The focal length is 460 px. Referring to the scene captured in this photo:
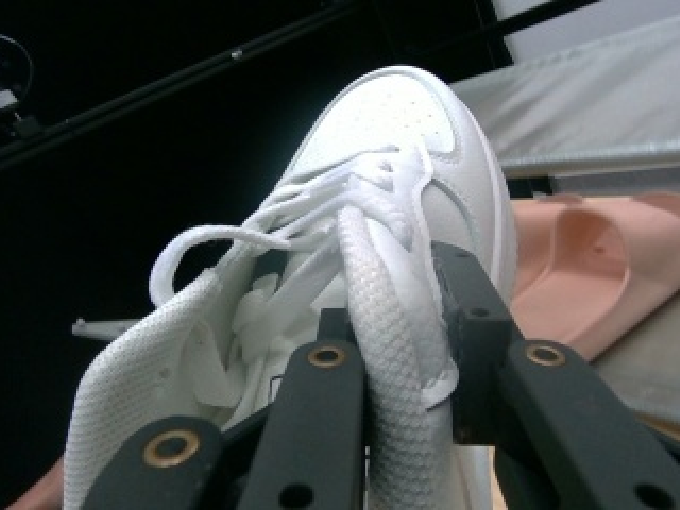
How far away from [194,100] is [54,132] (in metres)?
0.327

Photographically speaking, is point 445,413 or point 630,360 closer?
point 445,413

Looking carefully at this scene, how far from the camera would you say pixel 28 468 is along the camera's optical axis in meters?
1.101

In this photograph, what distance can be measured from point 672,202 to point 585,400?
0.445m

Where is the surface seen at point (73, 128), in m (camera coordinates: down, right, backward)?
(-0.282, -0.593, -1.058)

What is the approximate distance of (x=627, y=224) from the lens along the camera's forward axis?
13.94 inches

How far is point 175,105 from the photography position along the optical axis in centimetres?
118.0

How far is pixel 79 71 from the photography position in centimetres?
106.5

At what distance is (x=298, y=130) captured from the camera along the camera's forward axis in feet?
4.508

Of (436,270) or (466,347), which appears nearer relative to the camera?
(466,347)

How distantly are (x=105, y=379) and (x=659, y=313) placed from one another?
402 mm

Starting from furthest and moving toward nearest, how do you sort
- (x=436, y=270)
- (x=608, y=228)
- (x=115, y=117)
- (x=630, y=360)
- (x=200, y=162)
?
(x=200, y=162), (x=115, y=117), (x=608, y=228), (x=630, y=360), (x=436, y=270)

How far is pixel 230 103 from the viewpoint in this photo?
1256 millimetres

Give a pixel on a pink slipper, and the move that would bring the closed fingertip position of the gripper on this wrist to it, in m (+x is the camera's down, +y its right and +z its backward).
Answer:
(602, 264), offset (0.000, 0.214, -0.277)

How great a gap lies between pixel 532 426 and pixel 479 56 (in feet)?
4.841

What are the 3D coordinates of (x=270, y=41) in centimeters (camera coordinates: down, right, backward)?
(-59.2, -19.0, -128.6)

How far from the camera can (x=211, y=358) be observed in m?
0.116

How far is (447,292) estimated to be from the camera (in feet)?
0.287
